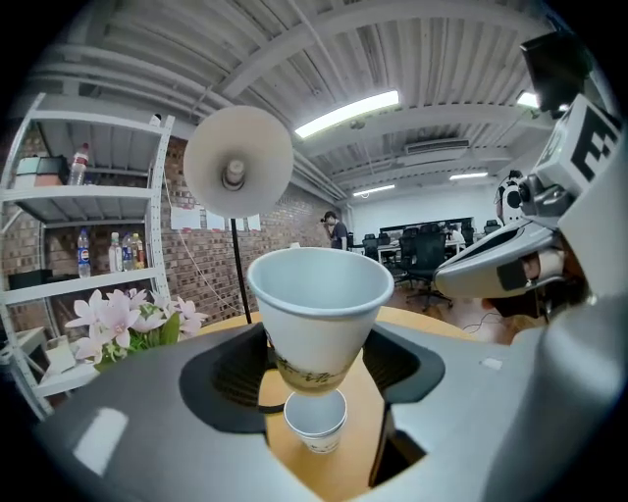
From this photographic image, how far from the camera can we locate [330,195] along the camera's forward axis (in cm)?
455.5

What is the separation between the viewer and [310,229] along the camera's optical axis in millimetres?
3318

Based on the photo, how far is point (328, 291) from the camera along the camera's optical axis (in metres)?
0.121

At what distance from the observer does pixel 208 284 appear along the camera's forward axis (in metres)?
1.297

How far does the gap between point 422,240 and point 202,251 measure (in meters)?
2.943

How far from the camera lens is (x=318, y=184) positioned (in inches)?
138.33

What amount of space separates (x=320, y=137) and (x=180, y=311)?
280.4 cm

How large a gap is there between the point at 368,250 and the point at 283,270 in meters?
4.497

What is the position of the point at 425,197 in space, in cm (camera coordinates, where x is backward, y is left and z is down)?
(-386.1, -354.5, -168.5)

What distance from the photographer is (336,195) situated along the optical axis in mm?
4532

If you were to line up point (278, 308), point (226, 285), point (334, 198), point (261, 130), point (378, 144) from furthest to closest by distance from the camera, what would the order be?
point (334, 198) > point (378, 144) > point (226, 285) > point (261, 130) > point (278, 308)

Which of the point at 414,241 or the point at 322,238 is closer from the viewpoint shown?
the point at 414,241

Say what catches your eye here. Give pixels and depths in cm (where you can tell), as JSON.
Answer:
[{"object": "large paper cup", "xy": [319, 293], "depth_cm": 12.0}, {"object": "small cup", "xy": [315, 424]}]

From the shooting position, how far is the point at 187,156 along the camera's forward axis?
0.118 m

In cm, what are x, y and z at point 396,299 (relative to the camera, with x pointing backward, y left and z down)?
(-218.0, -138.1, 80.3)

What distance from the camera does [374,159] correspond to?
9.945 ft

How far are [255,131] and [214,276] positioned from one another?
159.8 cm

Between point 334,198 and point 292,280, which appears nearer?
point 292,280
